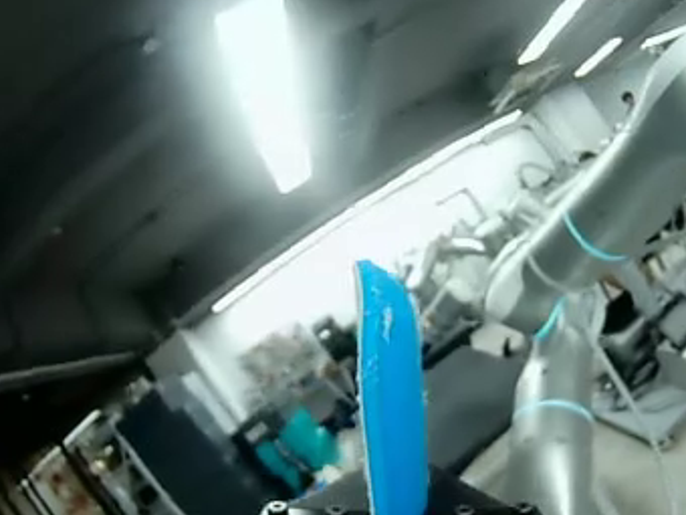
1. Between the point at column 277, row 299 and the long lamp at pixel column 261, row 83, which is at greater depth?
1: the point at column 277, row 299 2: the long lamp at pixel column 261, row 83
1
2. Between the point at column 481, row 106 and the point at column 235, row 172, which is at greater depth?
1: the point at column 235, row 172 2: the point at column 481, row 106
2
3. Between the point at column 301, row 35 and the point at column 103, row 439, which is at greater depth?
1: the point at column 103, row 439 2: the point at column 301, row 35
1
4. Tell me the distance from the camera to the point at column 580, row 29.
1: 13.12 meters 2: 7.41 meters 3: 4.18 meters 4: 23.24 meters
3
